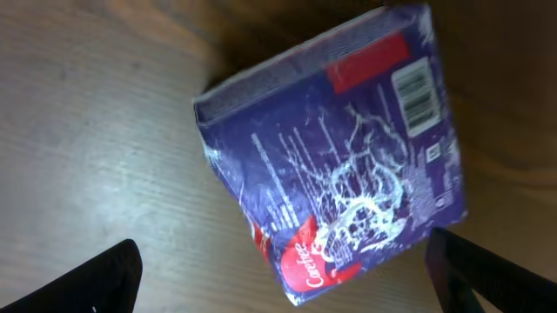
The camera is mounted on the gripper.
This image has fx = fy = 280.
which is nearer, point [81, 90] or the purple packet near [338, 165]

Should be the purple packet near [338, 165].

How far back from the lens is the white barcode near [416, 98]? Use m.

I'd estimate 0.130 m.

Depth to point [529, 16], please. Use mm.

Estimated at 187 mm.

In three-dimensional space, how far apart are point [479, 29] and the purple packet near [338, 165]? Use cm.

It's about 14.6 cm.

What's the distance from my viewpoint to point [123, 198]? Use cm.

Approximately 17.9 cm.

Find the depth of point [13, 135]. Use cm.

15.5 cm or so.

